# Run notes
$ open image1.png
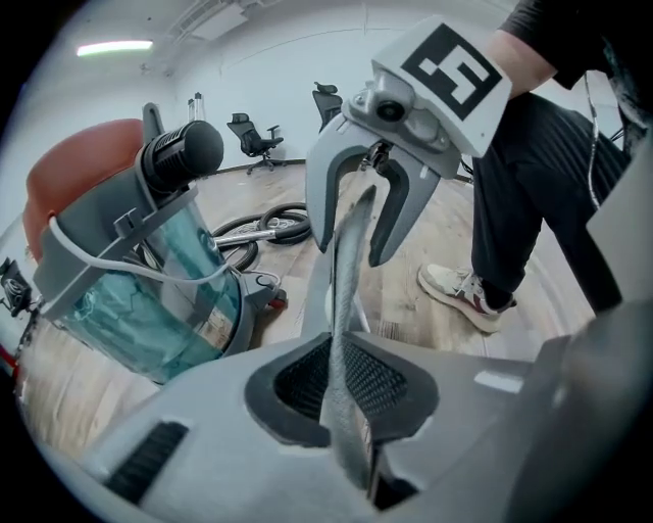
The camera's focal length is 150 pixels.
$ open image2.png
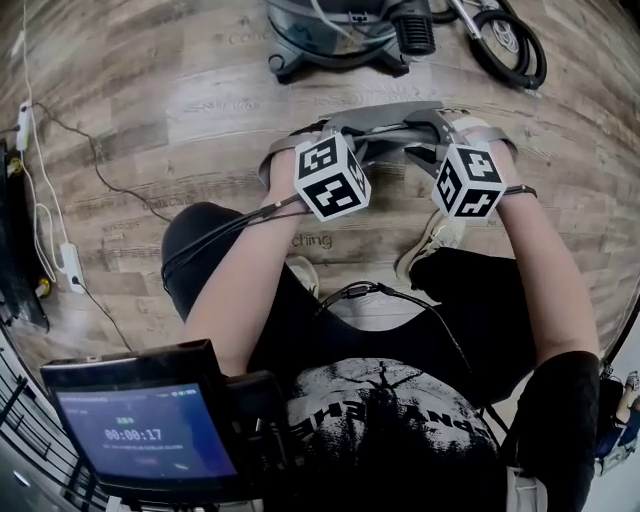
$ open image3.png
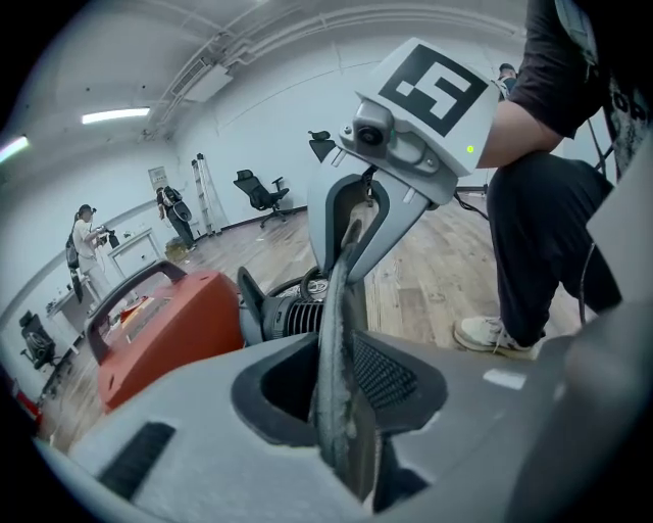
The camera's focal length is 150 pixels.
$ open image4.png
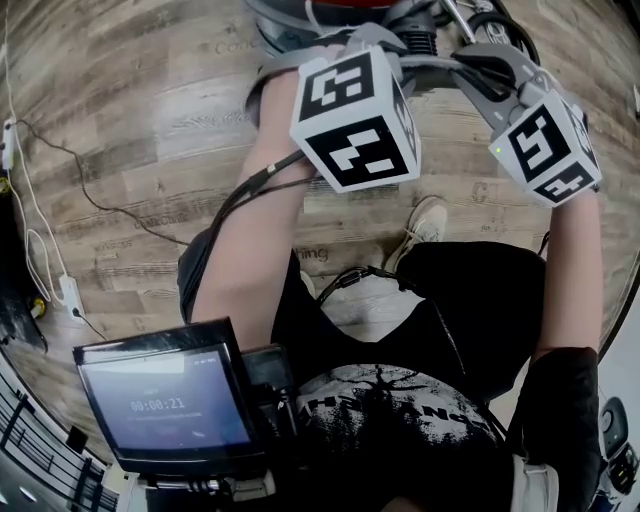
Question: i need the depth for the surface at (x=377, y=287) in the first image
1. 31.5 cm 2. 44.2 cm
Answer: 2

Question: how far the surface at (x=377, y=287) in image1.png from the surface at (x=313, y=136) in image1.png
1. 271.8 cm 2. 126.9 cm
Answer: 1

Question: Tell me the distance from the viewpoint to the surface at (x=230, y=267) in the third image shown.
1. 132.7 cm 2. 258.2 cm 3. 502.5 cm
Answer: 1

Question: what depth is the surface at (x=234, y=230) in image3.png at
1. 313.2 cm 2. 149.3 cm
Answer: 1

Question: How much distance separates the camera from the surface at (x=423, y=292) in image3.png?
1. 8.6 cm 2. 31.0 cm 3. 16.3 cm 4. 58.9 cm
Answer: 4

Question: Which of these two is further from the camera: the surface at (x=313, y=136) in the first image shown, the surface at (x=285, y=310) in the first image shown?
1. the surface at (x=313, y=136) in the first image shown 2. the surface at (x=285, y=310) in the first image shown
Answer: 1

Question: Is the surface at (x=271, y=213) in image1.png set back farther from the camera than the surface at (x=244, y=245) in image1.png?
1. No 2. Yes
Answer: 2

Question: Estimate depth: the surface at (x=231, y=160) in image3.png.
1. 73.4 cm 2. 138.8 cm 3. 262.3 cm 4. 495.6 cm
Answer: 3

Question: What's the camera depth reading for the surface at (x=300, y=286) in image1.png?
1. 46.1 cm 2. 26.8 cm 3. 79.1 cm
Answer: 1

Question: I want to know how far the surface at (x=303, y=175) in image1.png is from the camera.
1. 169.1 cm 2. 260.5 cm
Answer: 1

